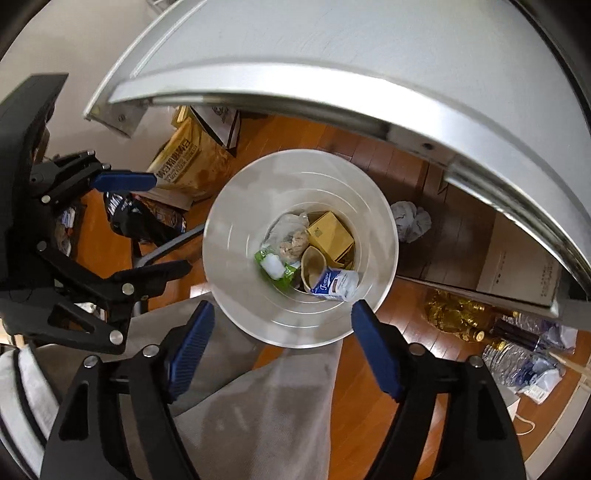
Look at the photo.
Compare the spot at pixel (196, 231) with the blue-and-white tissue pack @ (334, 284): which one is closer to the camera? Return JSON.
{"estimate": "blue-and-white tissue pack @ (334, 284)"}
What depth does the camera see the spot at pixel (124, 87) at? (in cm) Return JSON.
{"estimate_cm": 10.8}
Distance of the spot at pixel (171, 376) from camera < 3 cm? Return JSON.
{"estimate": false}
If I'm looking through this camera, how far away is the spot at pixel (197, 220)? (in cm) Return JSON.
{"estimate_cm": 92.2}
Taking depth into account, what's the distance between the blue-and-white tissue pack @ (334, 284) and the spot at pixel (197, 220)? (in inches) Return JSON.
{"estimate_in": 28.8}
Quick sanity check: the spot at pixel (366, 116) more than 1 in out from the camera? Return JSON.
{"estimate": true}
